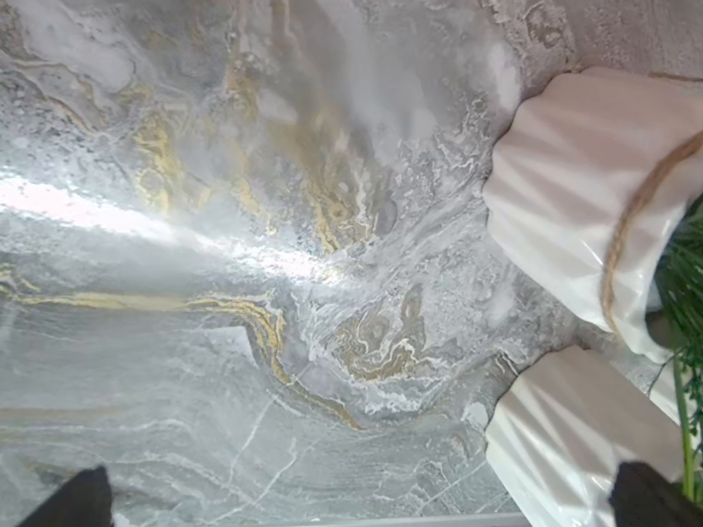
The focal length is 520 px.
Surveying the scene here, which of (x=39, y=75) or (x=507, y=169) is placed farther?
(x=507, y=169)

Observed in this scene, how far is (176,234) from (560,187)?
0.137 meters

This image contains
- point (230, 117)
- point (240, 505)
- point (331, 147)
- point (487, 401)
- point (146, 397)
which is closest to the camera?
point (230, 117)

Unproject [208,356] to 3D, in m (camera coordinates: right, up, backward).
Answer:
(-0.056, -0.033, -0.210)

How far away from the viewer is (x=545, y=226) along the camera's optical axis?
191mm

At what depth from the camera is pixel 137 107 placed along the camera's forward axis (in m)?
0.155

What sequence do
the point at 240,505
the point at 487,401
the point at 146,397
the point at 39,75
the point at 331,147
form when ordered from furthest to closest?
1. the point at 487,401
2. the point at 240,505
3. the point at 146,397
4. the point at 331,147
5. the point at 39,75

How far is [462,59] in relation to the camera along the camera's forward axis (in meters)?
0.191

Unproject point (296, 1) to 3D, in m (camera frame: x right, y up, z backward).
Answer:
(-0.017, 0.078, -0.157)

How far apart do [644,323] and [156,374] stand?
0.175 meters

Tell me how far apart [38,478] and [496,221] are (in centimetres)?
20.1

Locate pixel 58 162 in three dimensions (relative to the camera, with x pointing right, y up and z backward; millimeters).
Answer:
(-87, 29, -154)

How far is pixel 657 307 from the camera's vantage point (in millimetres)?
179

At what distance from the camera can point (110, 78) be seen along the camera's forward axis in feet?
0.485

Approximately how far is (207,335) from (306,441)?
0.265ft

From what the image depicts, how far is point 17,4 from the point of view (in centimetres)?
13.1

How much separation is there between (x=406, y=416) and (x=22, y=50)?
0.731 ft

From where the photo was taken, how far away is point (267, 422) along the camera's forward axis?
0.240 m

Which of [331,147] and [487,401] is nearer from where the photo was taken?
[331,147]

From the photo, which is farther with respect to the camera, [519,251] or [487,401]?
[487,401]

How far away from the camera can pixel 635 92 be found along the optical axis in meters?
0.184

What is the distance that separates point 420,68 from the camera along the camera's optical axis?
0.609ft

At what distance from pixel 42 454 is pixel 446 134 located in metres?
0.189
